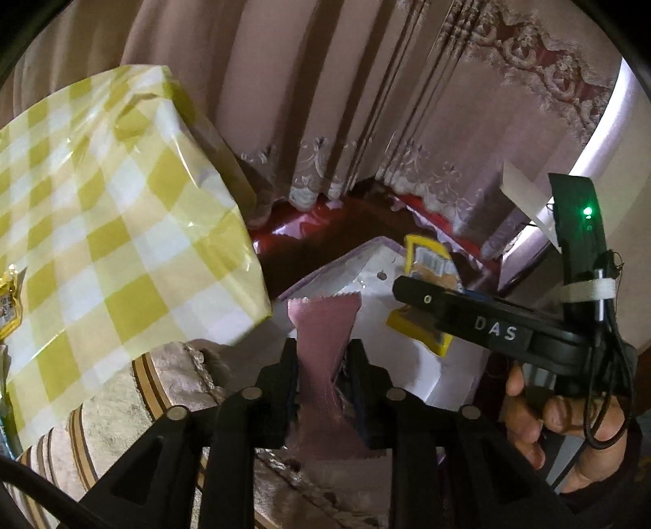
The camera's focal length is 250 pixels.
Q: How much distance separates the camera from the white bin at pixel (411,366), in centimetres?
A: 37.3 cm.
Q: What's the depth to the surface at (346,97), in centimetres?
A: 69.7 cm.
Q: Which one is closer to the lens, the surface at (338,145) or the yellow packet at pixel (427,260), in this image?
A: The yellow packet at pixel (427,260).
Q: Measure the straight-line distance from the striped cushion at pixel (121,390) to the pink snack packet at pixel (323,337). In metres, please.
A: 0.129 m.
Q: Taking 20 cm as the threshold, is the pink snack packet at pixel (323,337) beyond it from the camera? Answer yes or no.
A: No.
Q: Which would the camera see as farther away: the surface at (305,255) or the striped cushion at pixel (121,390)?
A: The surface at (305,255).
